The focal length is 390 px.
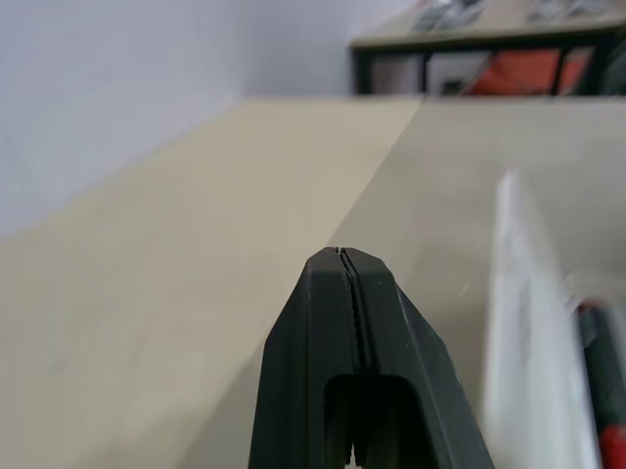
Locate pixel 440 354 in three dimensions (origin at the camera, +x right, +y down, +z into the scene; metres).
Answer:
(0.021, 0.020, 0.064)

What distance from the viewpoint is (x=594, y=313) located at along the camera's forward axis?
21.9 cm

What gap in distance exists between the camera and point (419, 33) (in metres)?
0.962

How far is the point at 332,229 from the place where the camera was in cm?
35.9

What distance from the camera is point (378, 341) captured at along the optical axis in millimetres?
61

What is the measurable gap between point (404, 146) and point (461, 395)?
472 mm

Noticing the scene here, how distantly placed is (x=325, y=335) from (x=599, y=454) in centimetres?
17.4

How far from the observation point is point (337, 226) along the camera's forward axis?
361 mm

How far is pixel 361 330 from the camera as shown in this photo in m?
0.064

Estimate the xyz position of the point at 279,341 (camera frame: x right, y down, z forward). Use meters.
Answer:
(-0.006, 0.018, 0.066)

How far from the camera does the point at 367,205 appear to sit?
384 mm

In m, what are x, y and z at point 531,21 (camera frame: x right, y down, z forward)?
(0.544, -0.535, 0.940)

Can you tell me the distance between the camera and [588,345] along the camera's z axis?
0.668 ft

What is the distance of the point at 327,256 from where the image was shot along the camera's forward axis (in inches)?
3.29

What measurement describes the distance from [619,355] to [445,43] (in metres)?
0.944
